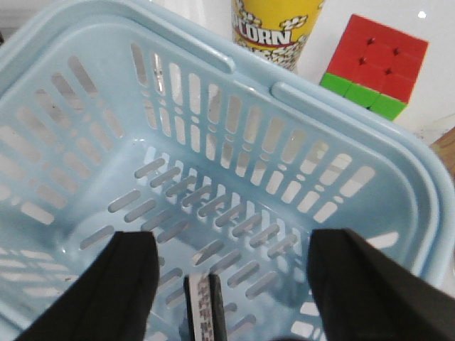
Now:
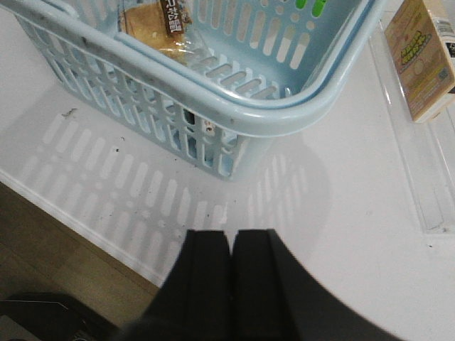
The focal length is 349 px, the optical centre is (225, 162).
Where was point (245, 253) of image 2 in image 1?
on the gripper
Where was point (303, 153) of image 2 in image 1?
hidden
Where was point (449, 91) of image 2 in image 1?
out of view
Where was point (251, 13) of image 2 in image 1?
[267, 170]
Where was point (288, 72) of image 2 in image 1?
[311, 222]
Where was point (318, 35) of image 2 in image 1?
[350, 213]
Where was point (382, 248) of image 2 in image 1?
out of view
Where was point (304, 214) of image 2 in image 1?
out of view
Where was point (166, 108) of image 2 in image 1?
out of view
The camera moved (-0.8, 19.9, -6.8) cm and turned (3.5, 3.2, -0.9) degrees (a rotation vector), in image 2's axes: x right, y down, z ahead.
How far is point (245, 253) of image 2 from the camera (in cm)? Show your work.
Same point in image 1: it moves with the camera, so can't triangulate
Estimated depth ≈ 10.2 cm
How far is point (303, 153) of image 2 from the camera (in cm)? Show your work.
Same point in image 1: hidden, so can't triangulate
Estimated depth ≈ 41.3 cm
